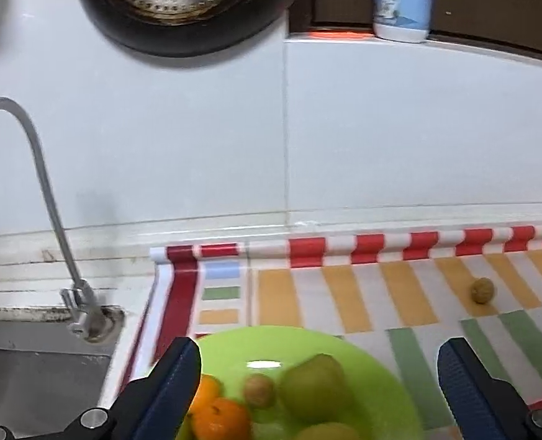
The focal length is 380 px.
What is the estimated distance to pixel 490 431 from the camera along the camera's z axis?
2.57 inches

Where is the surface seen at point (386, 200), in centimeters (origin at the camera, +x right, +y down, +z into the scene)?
(13.2, -2.3, 42.3)

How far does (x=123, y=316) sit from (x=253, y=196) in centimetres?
19.3

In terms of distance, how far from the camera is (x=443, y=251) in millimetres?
430

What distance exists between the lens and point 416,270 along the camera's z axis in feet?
1.364

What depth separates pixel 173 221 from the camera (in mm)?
427

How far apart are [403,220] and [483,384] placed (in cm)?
37.3

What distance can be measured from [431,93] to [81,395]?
465 mm

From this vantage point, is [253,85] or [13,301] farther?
[13,301]

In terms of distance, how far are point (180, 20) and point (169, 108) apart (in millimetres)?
98

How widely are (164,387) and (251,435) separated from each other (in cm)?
18.1

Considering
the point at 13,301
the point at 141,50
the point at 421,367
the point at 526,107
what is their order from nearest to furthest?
1. the point at 421,367
2. the point at 141,50
3. the point at 526,107
4. the point at 13,301

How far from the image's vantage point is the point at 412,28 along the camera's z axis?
33.9 cm

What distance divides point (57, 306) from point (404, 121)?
0.446 metres

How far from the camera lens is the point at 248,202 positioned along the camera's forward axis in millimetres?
421

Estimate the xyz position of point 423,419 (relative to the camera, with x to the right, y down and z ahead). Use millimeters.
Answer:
(113, 153, 246)

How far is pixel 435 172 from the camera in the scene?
0.407 m

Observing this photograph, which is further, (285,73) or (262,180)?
(262,180)

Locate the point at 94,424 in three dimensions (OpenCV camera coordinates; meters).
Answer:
(-0.041, 0.044, 0.070)

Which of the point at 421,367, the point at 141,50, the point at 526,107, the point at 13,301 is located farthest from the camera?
the point at 13,301

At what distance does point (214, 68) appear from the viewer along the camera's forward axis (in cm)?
35.0

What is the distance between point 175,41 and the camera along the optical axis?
0.313 m

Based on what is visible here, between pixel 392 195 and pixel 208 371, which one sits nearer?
pixel 208 371
